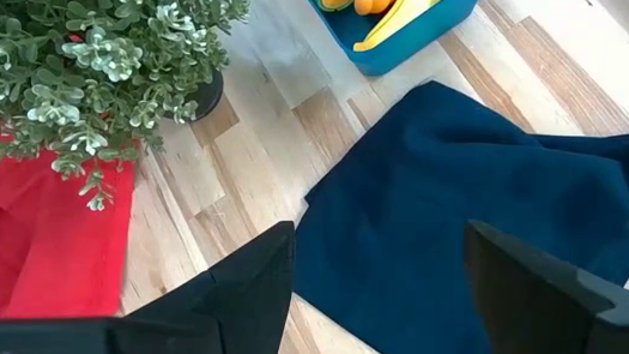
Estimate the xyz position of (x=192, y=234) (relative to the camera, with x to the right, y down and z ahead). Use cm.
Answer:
(-10.6, 5.0, 35.1)

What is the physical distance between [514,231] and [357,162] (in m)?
0.125

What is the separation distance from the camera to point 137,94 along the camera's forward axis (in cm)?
23.1

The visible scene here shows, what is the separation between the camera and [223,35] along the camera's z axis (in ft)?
1.209

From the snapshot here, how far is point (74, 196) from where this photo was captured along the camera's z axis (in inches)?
13.73

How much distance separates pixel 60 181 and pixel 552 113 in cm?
40.4

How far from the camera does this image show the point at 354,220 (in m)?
0.304

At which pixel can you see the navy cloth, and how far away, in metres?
[483, 181], 0.266 metres

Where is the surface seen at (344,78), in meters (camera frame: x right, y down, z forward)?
(0.026, -0.084, 0.330)

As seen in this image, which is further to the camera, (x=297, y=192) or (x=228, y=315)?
(x=297, y=192)

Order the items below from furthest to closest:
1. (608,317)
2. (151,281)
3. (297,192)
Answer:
(151,281) > (297,192) > (608,317)

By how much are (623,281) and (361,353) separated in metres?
0.193

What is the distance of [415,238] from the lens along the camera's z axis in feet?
0.943

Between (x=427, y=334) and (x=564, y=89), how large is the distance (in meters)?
0.211

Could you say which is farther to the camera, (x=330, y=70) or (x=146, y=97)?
(x=330, y=70)

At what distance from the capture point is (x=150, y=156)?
1.224 feet

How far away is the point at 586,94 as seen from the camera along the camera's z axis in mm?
274

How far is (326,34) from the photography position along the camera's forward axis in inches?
13.39
